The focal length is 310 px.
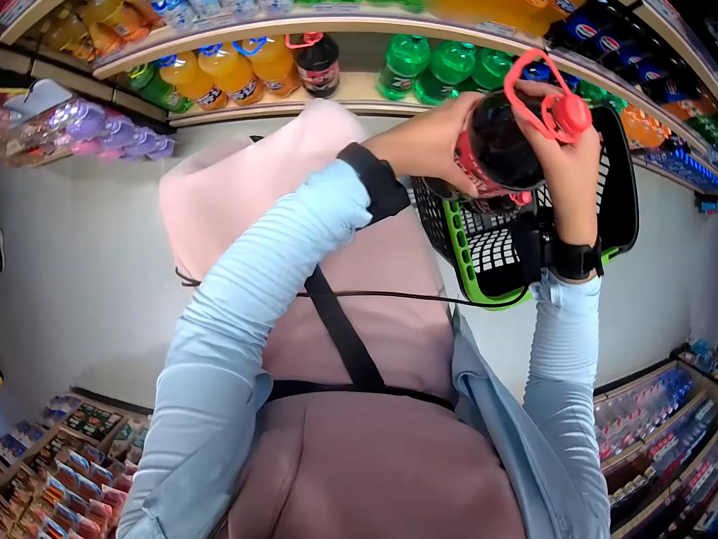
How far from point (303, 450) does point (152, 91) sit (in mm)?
905

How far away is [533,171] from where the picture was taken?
0.253m

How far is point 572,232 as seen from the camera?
0.216 meters

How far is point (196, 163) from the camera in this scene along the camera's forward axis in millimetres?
486

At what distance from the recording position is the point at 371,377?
32.9 centimetres

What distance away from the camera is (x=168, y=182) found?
18.09 inches

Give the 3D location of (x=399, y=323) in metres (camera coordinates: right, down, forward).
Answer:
(0.054, 0.072, 0.400)

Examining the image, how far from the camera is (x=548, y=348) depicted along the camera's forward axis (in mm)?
290

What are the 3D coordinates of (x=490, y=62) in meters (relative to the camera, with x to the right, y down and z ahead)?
(0.324, -0.485, 0.558)

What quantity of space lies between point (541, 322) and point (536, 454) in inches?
6.26

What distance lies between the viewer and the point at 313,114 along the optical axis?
46.5 centimetres

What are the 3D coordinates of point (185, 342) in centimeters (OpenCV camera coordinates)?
(-13.5, 5.8, 20.8)

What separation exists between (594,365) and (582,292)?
4.71 inches

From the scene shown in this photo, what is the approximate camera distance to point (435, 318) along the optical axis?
419 millimetres

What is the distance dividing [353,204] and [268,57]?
1.884 feet

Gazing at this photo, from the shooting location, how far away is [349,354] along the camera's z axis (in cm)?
34.8
